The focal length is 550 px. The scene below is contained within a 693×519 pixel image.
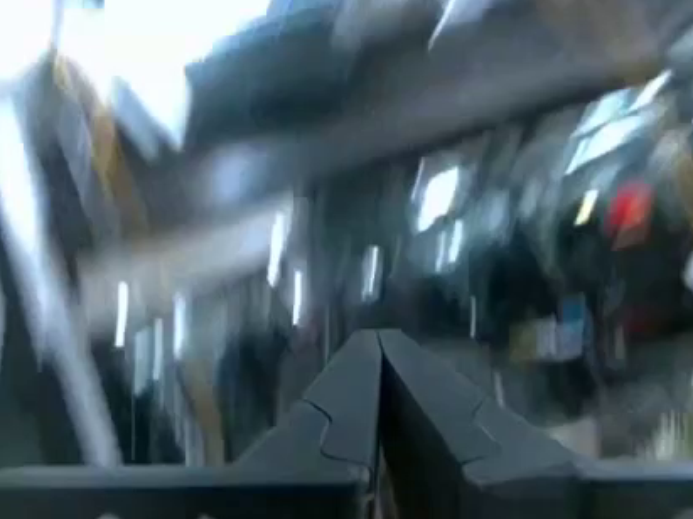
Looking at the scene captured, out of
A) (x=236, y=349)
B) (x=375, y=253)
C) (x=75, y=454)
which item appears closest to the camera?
(x=75, y=454)

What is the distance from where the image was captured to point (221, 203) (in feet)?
6.984

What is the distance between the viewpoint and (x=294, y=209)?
7.366ft

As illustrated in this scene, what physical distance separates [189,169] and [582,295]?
1.749m

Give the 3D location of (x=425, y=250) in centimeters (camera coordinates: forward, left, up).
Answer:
(241.0, -34.4, 4.0)

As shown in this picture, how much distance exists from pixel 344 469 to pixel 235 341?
2.118m

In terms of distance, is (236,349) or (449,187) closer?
(236,349)

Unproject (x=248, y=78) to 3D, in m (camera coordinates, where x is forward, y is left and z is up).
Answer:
(2.200, 0.399, 0.735)

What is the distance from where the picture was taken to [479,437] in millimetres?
64

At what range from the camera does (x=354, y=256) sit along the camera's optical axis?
2311 millimetres

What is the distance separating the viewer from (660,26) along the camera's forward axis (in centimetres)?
251.9

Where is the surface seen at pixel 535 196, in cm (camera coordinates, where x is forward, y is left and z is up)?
(248.5, -84.7, 28.5)

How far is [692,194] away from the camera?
244.3 cm

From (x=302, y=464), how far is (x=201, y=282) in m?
2.116

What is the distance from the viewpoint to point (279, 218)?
2219 mm

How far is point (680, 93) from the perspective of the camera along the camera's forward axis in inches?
98.21

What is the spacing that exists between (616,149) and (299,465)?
2.781m

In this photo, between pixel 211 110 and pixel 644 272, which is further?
pixel 644 272

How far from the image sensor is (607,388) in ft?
7.690

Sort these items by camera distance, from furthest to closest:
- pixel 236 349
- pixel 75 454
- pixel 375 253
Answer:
pixel 375 253, pixel 236 349, pixel 75 454

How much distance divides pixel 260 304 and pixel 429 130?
41.97 inches

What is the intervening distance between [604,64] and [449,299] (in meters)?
1.274

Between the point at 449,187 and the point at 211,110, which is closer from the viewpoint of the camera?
the point at 211,110
